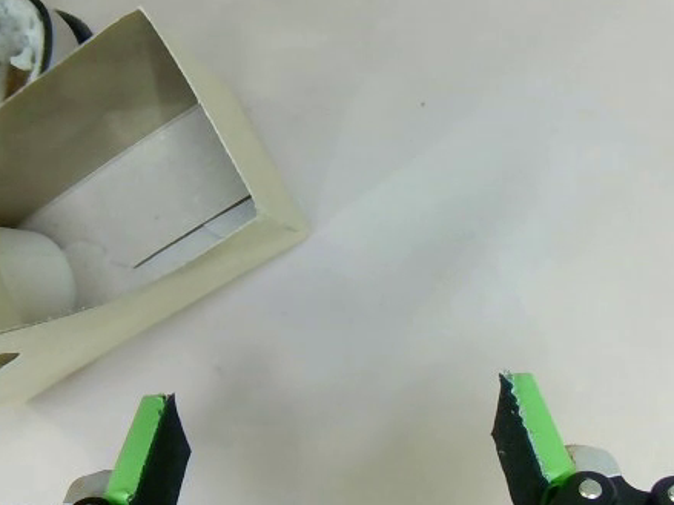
The distance from the surface at 352,220 to the surface at 659,243 is 14.2 cm.
The range from the camera to the surface at 122,361 is 25.1 cm.
The camera sees the surface at 352,220 at a depth of 24.3 cm.
Relative to the camera, the surface at 272,390 sits at a depth of 24.1 cm.
